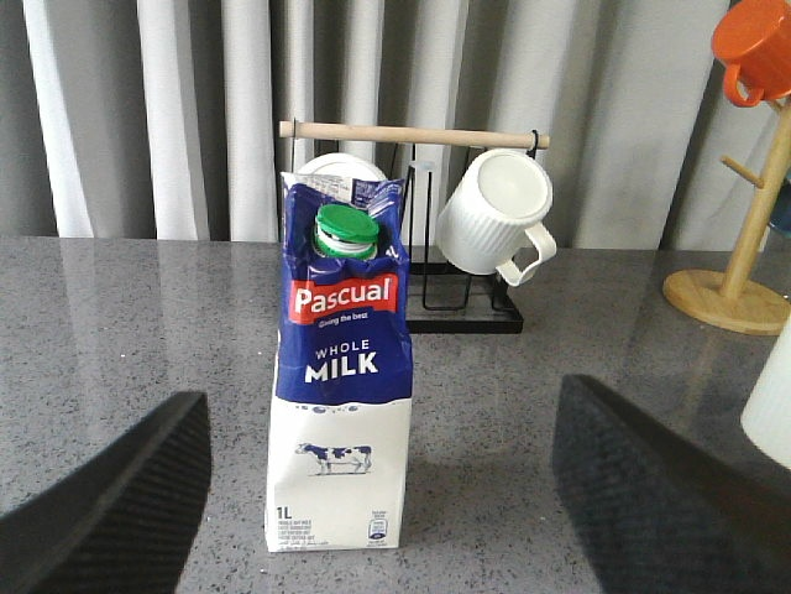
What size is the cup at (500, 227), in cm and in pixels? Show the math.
Real span ~ 11.4 cm
Edges: (473, 273), (539, 165)
Span in the image = sqrt((539 - 473)**2 + (273 - 165)**2) = 127 px
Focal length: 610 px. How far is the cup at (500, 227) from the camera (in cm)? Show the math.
Depth = focal length * real span / span in the image = 610 * 11.4 / 127 = 54.8 cm
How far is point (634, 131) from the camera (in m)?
0.73
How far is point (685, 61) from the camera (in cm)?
68.9
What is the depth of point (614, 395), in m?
0.10
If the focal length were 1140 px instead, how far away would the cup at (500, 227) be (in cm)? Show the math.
Depth = focal length * real span / span in the image = 1140 * 11.4 / 127 = 102.3 cm
